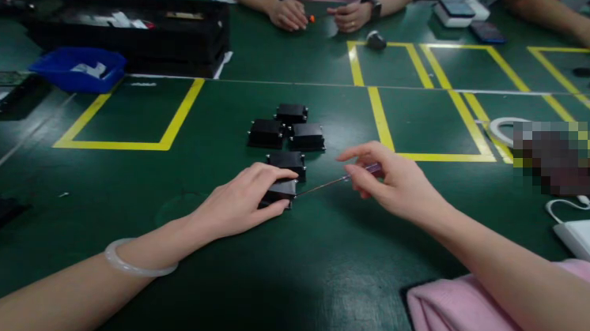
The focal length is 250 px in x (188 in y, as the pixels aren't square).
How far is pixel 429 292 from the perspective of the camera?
227 millimetres

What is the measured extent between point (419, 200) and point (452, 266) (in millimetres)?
138

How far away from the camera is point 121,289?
0.220 m

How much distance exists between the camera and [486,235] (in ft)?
0.691

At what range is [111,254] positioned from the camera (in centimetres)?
22.8

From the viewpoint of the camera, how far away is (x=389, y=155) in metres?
0.243

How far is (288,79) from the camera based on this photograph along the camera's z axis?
59.1 centimetres

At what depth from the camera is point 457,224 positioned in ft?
0.712

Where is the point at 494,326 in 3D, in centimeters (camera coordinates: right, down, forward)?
(18.1, 19.3, 19.4)

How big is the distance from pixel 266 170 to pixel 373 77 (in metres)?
0.447

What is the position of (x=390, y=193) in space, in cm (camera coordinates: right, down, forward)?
(9.3, 3.6, 23.8)

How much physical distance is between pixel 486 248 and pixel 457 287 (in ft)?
0.238

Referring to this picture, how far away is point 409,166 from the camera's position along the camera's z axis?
9.48 inches

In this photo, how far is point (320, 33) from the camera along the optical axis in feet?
2.517

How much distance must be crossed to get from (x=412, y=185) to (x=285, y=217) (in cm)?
16.3

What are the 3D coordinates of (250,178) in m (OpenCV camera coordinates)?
(-0.051, 0.021, 0.296)
